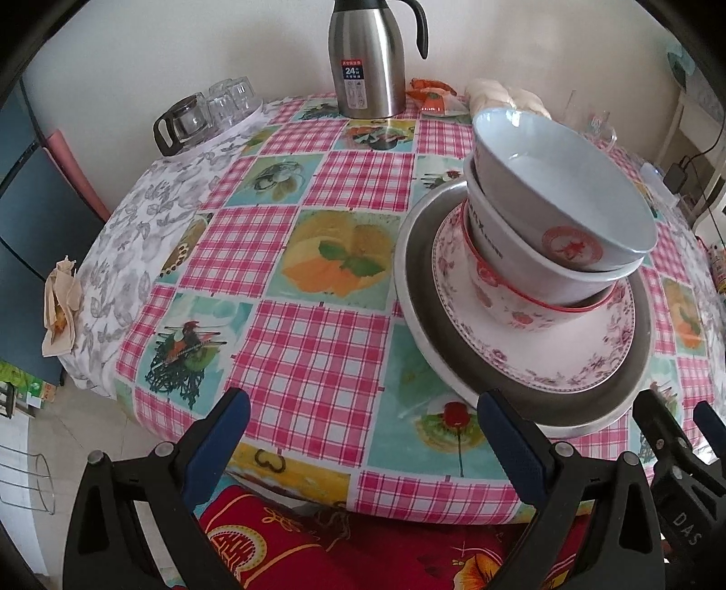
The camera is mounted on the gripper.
- which of the point at (424, 256) and the point at (214, 461) does the camera see from farther away
Options: the point at (424, 256) | the point at (214, 461)
- the point at (424, 256)
- which of the point at (202, 358) and the point at (511, 295) does the camera see from farther away
Options: the point at (511, 295) | the point at (202, 358)
- the point at (202, 358)
- which of the point at (316, 299) and the point at (255, 228) does the camera see from farther away
Options: the point at (255, 228) | the point at (316, 299)
- the point at (255, 228)
- The point at (164, 199) is how far from the camera?
Options: 376 millimetres | 627 millimetres | 225 millimetres
- 376 millimetres
